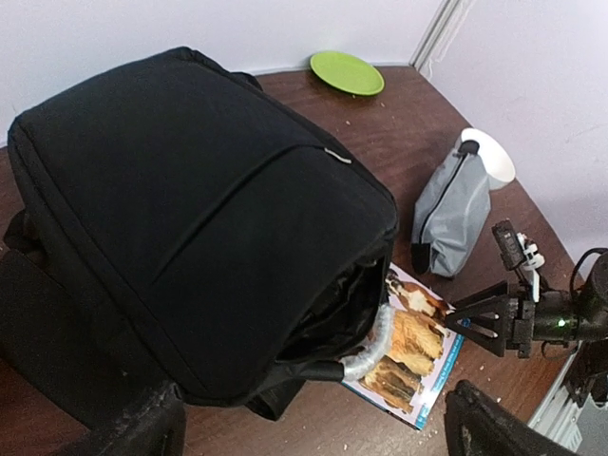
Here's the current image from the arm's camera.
depth reading for the silver-wrapped strap at (370, 354) ... 284 millimeters
depth reading for the bag at (191, 210) ... 232 millimeters
depth reading for the surface at (405, 248) ... 410 millimeters
depth reading for the surface at (189, 291) ... 208 millimeters
depth reading for the surface at (64, 178) ... 226 millimeters
depth reading for the surface at (432, 248) ... 373 millimeters
the surface at (329, 387) depth (from camera) ... 301 millimeters
